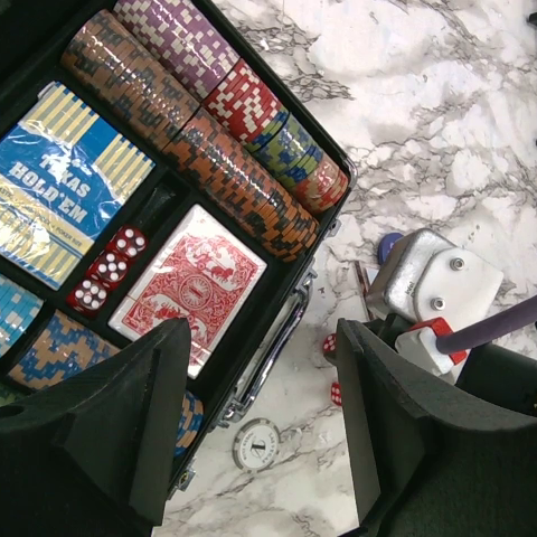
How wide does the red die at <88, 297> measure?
1.7 centimetres

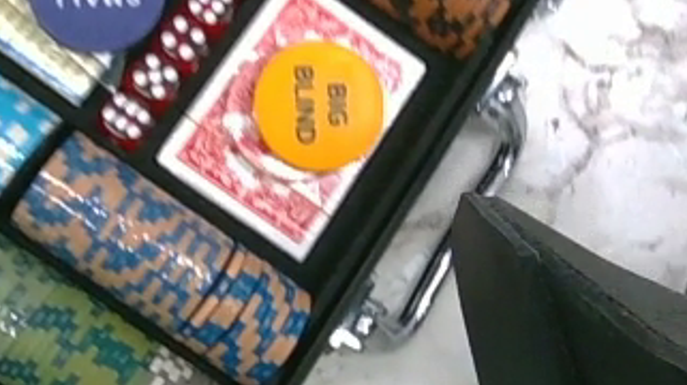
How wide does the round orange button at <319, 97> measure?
4.8 centimetres

